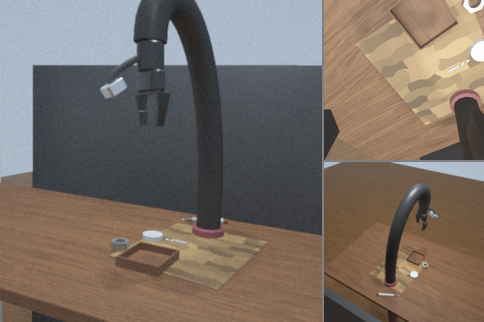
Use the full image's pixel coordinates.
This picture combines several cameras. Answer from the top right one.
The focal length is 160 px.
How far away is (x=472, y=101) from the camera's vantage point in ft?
1.38

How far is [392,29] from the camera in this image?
374mm

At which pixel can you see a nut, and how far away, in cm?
[474, 7], 30.9 cm

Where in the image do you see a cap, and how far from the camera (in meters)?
[482, 50], 0.360 meters

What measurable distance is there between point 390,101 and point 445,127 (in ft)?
0.70

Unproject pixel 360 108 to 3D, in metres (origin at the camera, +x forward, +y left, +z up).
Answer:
(0.541, 0.140, -0.092)

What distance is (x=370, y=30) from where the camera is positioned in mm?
385

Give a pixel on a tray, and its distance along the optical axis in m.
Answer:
(424, 19), 0.348 m

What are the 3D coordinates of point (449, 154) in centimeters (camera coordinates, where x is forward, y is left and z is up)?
(84.2, -24.2, -39.6)

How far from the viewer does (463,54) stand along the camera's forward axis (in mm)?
384

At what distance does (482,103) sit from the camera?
465 millimetres

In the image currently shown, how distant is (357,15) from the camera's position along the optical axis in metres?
0.37

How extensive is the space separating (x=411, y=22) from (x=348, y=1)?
13.9 centimetres

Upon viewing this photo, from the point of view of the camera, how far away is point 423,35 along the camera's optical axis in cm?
36.9

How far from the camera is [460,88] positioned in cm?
44.4
